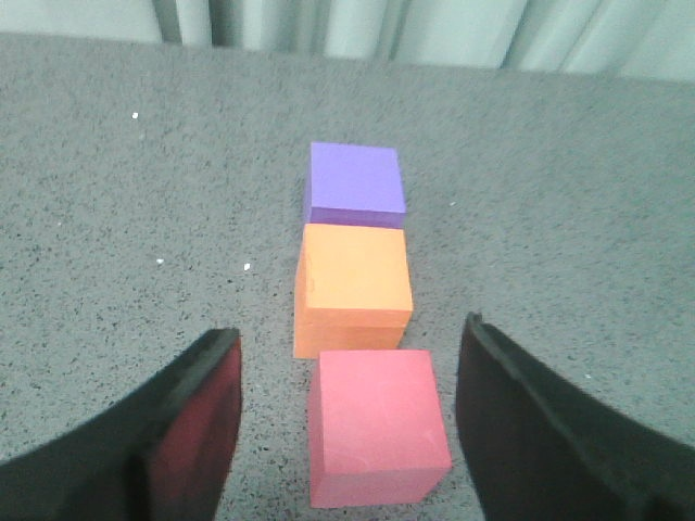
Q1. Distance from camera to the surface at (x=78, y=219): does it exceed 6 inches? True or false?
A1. true

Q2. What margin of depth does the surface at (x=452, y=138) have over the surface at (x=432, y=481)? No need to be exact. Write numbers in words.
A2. nine inches

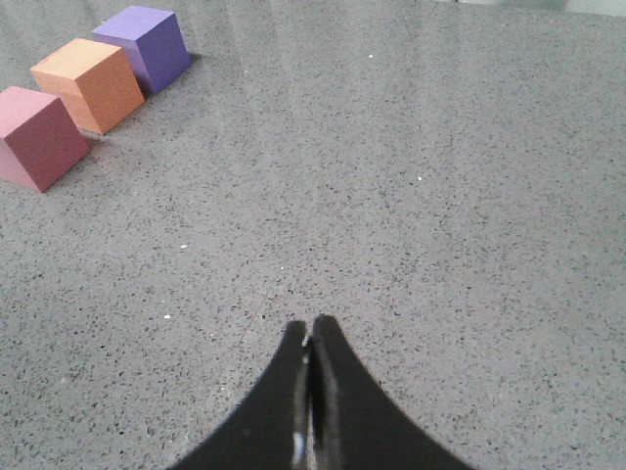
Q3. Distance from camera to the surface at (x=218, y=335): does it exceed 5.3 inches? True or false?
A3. true

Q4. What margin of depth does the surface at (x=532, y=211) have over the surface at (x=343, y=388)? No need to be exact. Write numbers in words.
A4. ten inches

